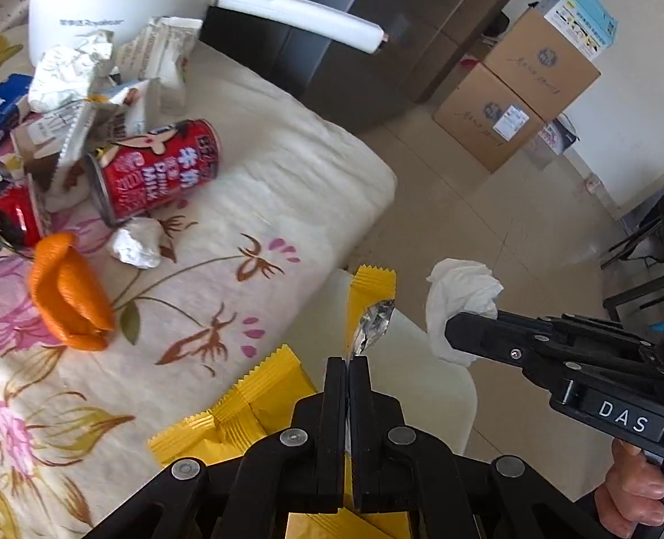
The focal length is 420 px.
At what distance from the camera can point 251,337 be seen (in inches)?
8.17

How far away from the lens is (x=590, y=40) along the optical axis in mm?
881

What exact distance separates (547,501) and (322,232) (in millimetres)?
245

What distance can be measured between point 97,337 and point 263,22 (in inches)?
19.66

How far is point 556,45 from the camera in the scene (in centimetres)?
88.9

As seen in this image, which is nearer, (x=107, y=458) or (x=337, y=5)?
(x=107, y=458)

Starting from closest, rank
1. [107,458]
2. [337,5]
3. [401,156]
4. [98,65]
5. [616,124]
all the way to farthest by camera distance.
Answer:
[107,458] → [98,65] → [337,5] → [401,156] → [616,124]

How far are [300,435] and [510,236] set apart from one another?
124.2 centimetres

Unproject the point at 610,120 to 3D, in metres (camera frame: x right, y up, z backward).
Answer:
(2.157, 1.200, -1.965)

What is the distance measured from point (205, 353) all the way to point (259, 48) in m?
0.49

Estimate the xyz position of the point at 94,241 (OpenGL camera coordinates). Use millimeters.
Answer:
(-154, 19, -193)

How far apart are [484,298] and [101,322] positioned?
0.19m

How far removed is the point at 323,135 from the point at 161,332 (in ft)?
0.81

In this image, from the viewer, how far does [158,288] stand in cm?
19.8

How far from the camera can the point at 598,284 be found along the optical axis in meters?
1.42

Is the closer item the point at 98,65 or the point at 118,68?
the point at 98,65

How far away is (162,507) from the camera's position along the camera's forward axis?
4.8cm

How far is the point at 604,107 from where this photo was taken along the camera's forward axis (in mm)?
1932

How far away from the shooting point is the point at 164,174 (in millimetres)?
204

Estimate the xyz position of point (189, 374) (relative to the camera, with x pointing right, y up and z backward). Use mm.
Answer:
(-79, -57, -180)

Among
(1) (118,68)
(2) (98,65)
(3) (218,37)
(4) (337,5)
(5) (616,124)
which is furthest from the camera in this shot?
(5) (616,124)

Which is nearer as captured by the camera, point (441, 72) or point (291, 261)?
point (291, 261)

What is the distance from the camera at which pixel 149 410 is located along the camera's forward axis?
161 millimetres
